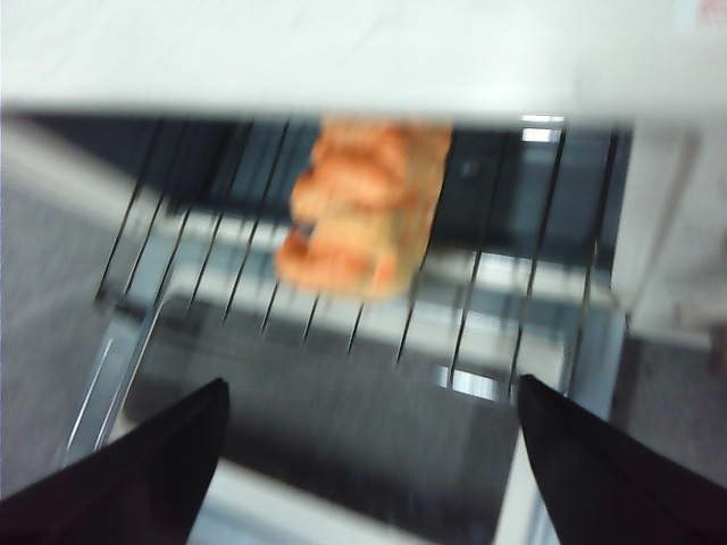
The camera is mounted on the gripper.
### I'd like the distance from the camera to pixel (70,159). I need it in mm. Answer in a sentence.
The camera is 259 millimetres from pixel (70,159).

### depth check: pixel (243,53) beyond pixel (499,101)?
Yep.

### Say how far pixel (70,159) is from pixel (28,224). I need it in mm. Tell me briefly.
About 243 millimetres, straight-line.

### Is pixel (249,268) or pixel (28,224) the nearer one? Answer in a sentence.
Pixel (249,268) is in front.

### Can you tell how far pixel (56,95) is from the camera? I need it in mm. Tell me briefly.
Depth: 135 millimetres.

### Range to pixel (267,497)? I need it in mm. Answer in a sentence.
That's 270 millimetres.

